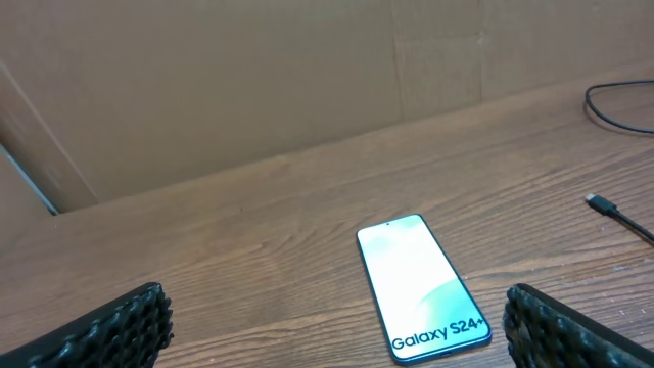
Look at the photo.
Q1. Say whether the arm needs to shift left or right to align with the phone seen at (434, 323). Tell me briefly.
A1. Right!

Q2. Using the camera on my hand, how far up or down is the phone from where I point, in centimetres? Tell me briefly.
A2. Target offset 13.5 centimetres down.

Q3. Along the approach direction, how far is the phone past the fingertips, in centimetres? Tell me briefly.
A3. About 11.0 centimetres along the axis.

